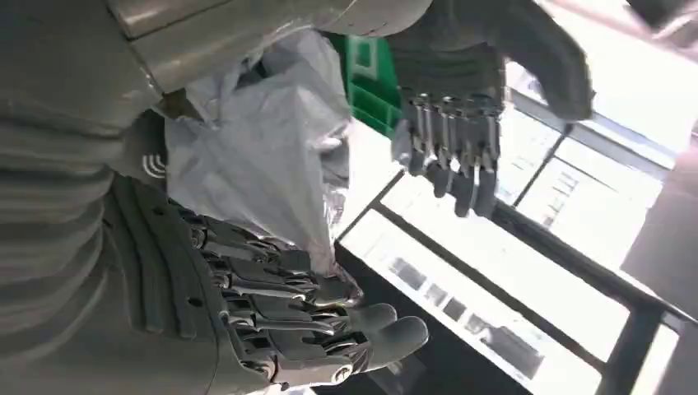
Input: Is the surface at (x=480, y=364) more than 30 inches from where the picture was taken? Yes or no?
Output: no
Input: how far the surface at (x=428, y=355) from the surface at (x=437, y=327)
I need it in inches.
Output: 1.3
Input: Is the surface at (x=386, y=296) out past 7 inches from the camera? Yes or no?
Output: yes
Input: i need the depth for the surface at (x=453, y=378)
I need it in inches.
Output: 15.0
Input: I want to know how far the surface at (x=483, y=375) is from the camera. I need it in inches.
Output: 15.0
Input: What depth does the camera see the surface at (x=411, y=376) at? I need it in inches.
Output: 15.2
